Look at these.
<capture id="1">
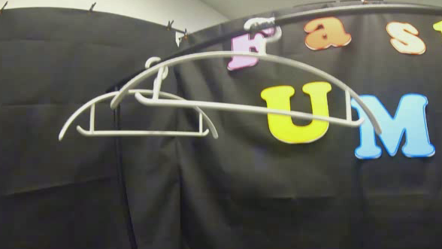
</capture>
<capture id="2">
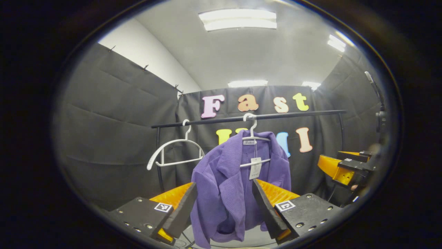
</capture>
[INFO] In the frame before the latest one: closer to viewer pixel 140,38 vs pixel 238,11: pixel 140,38
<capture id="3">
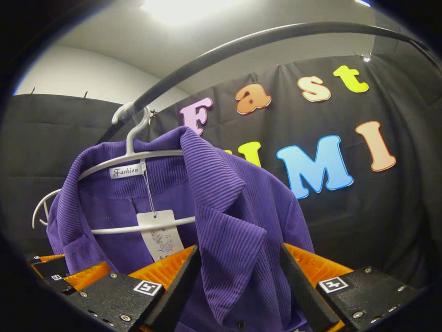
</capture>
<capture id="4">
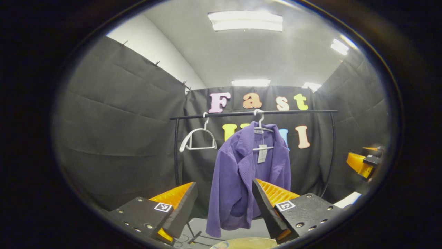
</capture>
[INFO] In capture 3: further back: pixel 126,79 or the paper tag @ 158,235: pixel 126,79
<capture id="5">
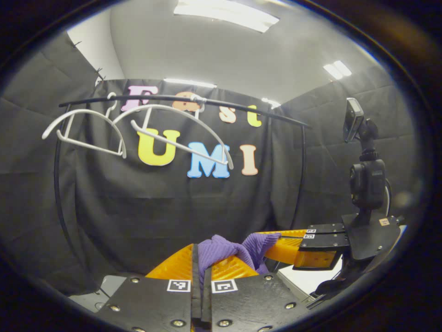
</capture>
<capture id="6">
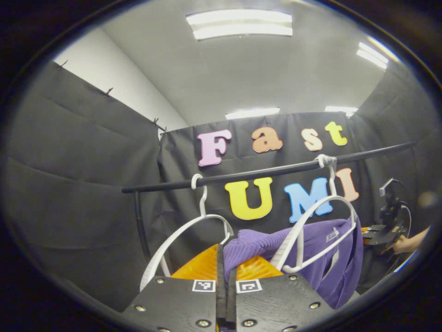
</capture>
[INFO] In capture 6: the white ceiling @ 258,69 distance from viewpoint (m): 1.60
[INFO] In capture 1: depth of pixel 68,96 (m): 0.95
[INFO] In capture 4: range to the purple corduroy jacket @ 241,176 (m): 0.33
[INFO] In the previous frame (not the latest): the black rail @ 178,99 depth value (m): 0.37
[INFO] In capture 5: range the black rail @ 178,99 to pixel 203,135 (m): 0.83
